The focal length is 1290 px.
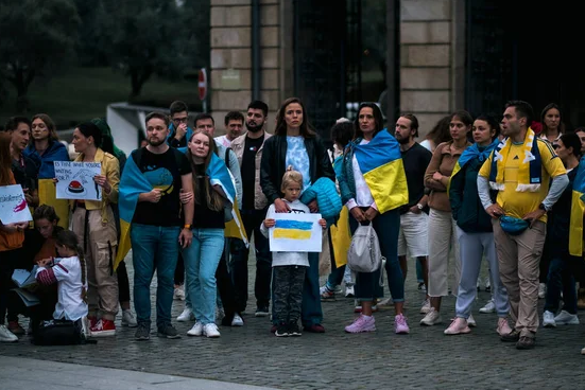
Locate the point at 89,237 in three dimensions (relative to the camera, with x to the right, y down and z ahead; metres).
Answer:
(-1.82, 0.39, 11.59)

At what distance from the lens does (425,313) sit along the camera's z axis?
12.7 m

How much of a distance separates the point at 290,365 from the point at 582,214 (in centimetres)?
266

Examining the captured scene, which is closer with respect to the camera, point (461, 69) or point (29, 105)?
point (461, 69)

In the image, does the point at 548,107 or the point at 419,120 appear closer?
the point at 548,107

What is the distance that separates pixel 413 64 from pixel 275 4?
330 cm

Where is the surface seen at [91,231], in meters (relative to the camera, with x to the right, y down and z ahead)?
(-1.80, 0.33, 11.57)

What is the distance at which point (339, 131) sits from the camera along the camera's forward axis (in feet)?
46.1

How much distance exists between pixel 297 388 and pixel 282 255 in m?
2.71

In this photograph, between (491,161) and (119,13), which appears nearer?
(491,161)

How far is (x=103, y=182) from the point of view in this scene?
37.4 ft

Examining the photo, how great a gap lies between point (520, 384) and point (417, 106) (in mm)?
15229

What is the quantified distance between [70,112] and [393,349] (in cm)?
5519

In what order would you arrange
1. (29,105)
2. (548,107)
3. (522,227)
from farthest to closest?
(29,105) → (548,107) → (522,227)

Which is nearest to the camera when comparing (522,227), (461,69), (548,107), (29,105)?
(522,227)

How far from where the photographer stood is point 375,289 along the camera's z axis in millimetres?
11547

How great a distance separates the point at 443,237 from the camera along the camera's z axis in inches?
474

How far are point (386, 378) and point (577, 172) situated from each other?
9.17 feet

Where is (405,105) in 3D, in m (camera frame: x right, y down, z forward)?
(2.09, -1.67, 23.96)

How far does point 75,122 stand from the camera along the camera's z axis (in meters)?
59.1

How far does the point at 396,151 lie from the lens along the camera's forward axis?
1160cm

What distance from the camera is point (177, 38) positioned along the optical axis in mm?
68119

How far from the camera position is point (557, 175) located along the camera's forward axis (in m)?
10.4
